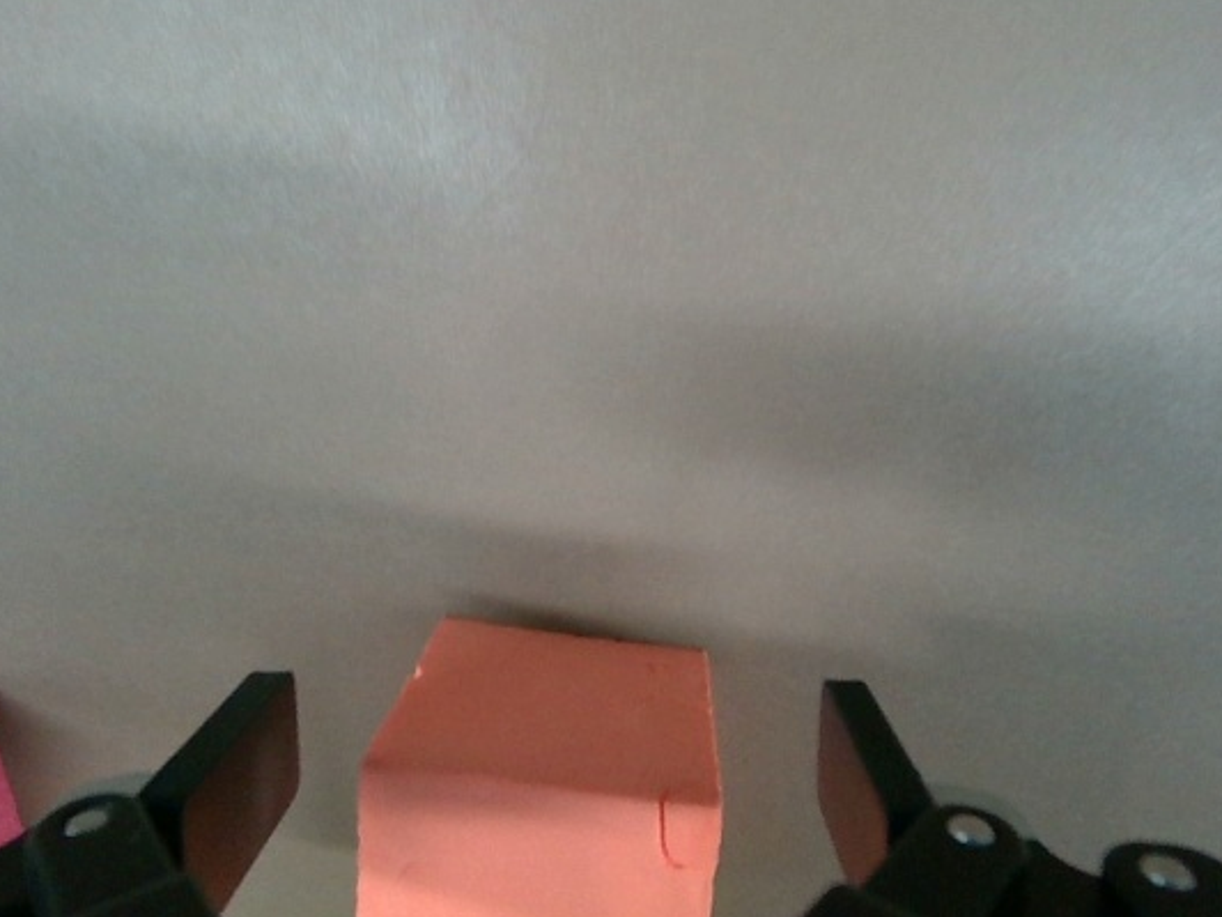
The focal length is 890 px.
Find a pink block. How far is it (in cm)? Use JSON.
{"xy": [540, 791], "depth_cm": 14.2}
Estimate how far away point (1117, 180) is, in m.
0.181
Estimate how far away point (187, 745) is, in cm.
12.3
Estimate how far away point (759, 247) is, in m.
0.188
